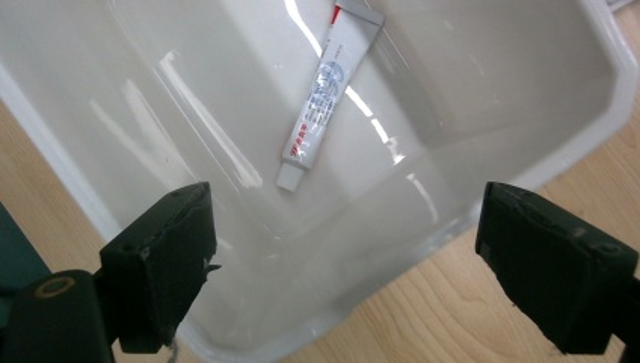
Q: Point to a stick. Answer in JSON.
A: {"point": null}
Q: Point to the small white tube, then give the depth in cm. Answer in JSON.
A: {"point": [320, 97], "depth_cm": 22.6}
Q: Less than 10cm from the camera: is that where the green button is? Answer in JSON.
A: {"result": null}
